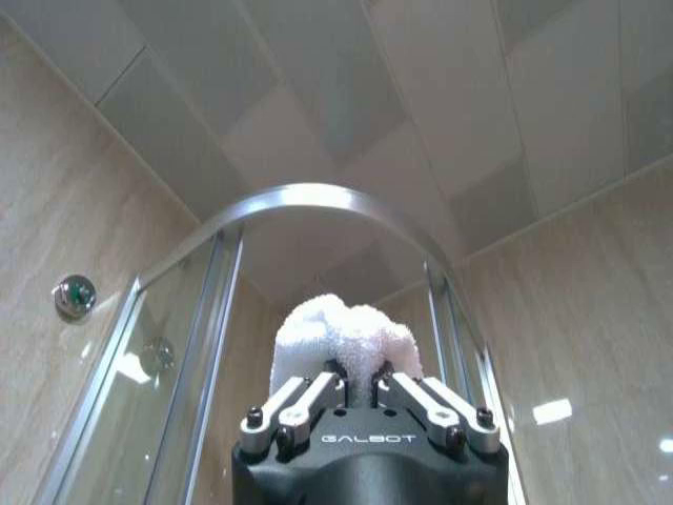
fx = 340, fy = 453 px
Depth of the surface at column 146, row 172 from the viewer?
The depth is 133.6 cm.
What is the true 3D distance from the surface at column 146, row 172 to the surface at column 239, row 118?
It's about 45.2 cm.
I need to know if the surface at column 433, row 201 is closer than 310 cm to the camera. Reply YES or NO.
YES
